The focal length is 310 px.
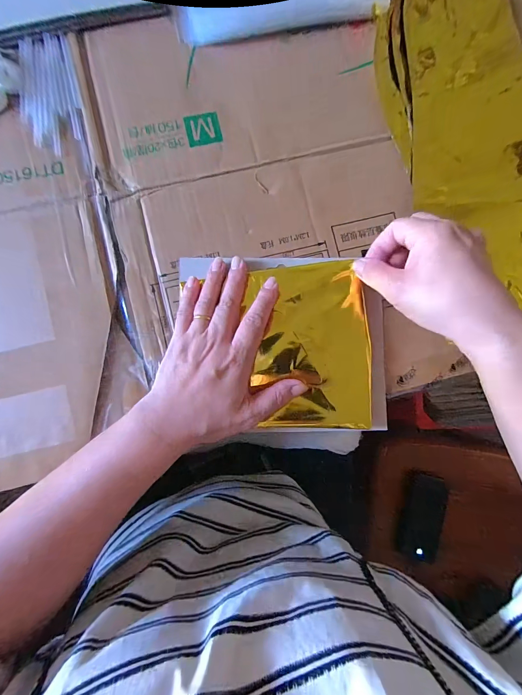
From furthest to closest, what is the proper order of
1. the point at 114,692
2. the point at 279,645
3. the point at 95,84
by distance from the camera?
1. the point at 95,84
2. the point at 279,645
3. the point at 114,692

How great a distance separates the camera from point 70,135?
0.30m

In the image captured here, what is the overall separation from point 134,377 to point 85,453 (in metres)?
0.08

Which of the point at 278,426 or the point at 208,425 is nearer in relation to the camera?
the point at 208,425

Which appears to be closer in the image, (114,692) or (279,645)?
(114,692)

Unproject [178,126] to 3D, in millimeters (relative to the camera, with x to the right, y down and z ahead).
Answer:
(-82, -219, 303)

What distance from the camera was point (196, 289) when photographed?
0.27 metres

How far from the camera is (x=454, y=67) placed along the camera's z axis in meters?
0.31

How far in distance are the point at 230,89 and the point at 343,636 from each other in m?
0.46

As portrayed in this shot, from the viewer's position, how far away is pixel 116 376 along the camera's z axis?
0.28 m

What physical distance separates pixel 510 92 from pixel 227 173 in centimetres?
30.5

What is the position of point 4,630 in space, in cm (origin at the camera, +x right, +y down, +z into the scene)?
(-15.4, 17.0, 18.4)

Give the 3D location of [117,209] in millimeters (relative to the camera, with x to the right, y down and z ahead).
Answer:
(-138, -133, 293)

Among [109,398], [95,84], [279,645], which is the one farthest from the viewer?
[95,84]

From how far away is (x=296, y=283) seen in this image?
0.958 feet

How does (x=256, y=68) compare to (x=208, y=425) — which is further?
(x=256, y=68)

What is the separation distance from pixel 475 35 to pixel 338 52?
0.461 feet

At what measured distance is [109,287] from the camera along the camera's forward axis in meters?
0.28

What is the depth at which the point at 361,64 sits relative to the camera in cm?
30.2

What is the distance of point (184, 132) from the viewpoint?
11.90 inches

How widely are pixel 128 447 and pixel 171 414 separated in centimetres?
3.7

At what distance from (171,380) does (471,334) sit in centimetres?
22.0

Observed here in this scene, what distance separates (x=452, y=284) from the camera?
205 millimetres
